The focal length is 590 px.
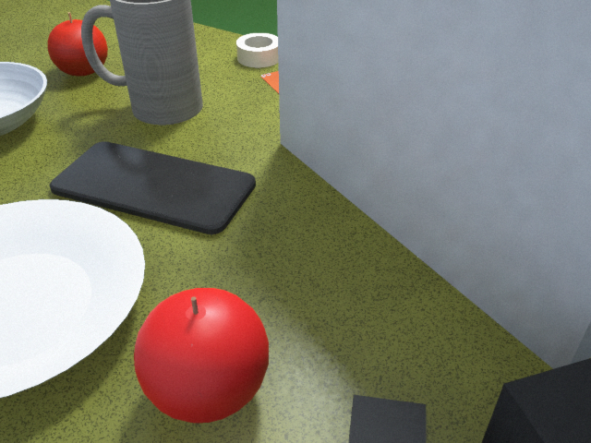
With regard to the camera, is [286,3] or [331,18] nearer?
[331,18]

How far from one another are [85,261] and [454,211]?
0.813 ft

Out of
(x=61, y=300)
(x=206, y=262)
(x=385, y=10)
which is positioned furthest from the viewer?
(x=206, y=262)

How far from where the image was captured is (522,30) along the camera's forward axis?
0.28 metres

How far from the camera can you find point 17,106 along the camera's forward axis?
0.57 metres

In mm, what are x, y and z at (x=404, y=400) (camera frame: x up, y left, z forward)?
(-99, -60, 328)

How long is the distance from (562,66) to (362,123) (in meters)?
0.16

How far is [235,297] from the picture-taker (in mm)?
311

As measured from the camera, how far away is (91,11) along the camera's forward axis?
1.711ft

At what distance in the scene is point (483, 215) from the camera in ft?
1.13

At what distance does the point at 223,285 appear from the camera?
1.297 feet

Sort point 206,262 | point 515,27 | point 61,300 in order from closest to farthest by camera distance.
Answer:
1. point 515,27
2. point 61,300
3. point 206,262

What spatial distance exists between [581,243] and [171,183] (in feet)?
0.99

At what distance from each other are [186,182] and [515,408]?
0.30 meters

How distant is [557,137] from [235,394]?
199 mm

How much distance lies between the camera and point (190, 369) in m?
0.28

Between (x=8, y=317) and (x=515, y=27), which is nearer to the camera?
(x=515, y=27)

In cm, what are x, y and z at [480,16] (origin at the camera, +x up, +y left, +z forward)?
(10.3, -9.3, 29.6)

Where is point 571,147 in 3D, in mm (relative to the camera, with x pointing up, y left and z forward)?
(35, -130, 279)

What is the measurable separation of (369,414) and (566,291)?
126 mm

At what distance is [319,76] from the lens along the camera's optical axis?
1.436 feet

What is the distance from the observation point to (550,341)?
1.106 feet

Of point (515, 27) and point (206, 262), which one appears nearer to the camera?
point (515, 27)
